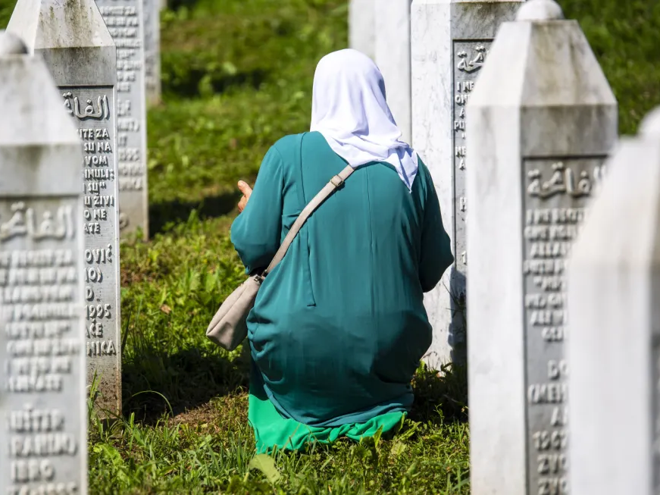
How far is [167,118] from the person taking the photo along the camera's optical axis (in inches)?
870

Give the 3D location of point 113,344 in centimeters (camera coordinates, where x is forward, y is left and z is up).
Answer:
(1070, 90, -40)

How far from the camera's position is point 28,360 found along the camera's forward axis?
6.96 metres

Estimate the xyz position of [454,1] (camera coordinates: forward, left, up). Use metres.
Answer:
(11.11, -0.53, 1.05)

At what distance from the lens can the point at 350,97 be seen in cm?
963

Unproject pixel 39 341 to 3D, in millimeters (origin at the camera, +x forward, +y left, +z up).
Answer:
(6939, 779, -252)

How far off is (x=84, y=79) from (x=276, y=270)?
1425mm

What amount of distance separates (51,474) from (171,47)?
21.1 meters

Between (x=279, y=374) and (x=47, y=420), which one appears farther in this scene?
(x=279, y=374)

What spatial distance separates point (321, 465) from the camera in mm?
9368

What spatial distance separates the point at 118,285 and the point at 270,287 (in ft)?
4.06

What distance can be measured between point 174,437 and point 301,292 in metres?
0.79

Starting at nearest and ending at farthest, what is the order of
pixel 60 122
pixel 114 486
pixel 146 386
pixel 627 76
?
pixel 60 122
pixel 114 486
pixel 146 386
pixel 627 76

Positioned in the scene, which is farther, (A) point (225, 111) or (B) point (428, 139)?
(A) point (225, 111)

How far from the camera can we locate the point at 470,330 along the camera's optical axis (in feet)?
25.9

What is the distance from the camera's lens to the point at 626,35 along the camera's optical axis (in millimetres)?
23416

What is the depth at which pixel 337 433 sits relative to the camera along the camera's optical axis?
9790 millimetres

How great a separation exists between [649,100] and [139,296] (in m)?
6.58

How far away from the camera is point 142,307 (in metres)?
13.5

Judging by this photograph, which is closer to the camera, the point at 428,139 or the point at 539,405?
the point at 539,405

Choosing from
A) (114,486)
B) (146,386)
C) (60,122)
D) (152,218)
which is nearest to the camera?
(60,122)

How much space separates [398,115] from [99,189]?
590 cm

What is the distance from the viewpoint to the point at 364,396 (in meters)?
9.84
